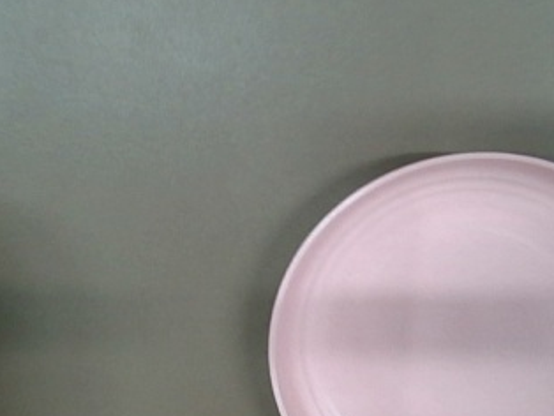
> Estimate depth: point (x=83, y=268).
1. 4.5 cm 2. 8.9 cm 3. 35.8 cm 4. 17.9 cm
3
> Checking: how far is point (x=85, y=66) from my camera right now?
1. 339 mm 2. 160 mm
1
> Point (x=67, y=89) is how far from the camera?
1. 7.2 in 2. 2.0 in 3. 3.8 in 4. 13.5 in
4
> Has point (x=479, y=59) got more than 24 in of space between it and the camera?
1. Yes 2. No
2
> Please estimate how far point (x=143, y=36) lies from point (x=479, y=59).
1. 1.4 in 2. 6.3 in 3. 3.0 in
2
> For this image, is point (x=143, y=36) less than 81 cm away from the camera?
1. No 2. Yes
2
